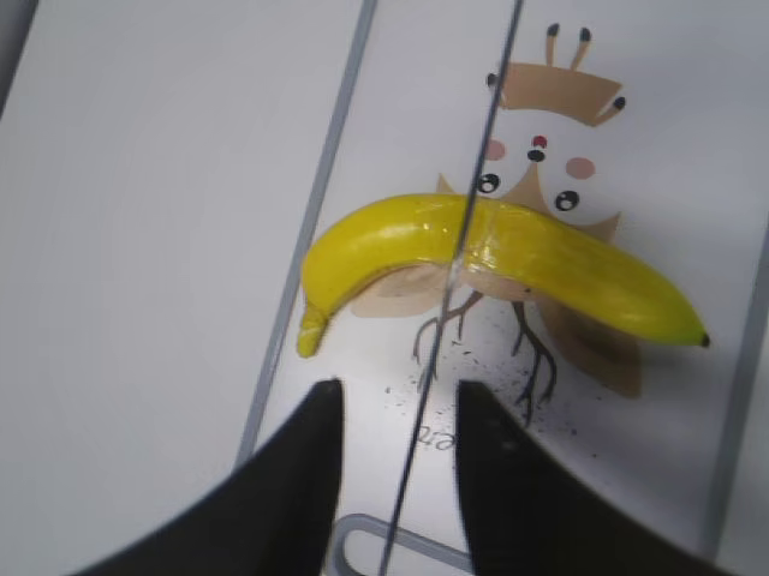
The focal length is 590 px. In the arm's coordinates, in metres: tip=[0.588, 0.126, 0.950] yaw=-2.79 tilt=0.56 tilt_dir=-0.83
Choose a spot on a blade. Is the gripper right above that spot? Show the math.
Blade: at (428, 375)
Going straight down, the gripper lands at: (475, 390)
Error right in the image ≈ -0.023 m
Error up in the image ≈ 0.006 m
Image right, in the arm's axes = (cos(yaw), sin(yaw)) = (cos(-2.79), sin(-2.79)) = (-0.939, -0.344)
Image up, in the arm's axes = (-sin(yaw), cos(yaw)) = (0.344, -0.939)
Move = error right × image right + error up × image up = -0.023 × (-0.939, -0.344) + 0.006 × (0.344, -0.939) = (0.024, 0.002) m
Target = tip + move = (0.588, 0.126) + (0.024, 0.002) = (0.612, 0.128) m
Length of the move = √(0.024² + 0.002²) = 0.024 m
Lined up (within 0.02 m)? 0.024 ≥ 0.02, so no
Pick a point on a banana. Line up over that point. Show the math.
Banana: at (517, 243)
Going straight down, the gripper lands at: (475, 390)
Error right in the image ≈ 0.022 m
Error up in the image ≈ 0.065 m
Image right, in the arm's axes = (cos(yaw), sin(yaw)) = (cos(-2.79), sin(-2.79)) = (-0.939, -0.344)
Image up, in the arm's axes = (-sin(yaw), cos(yaw)) = (0.344, -0.939)
Move = error right × image right + error up × image up = 0.022 × (-0.939, -0.344) + 0.065 × (0.344, -0.939) = (0.002, -0.069) m
Target = tip + move = (0.588, 0.126) + (0.002, -0.069) = (0.590, 0.057) m
Length of the move = √(0.002² + (-0.069)²) = 0.069 m
Lined up already (within 0.02 m)? 0.069 ≥ 0.02, so no
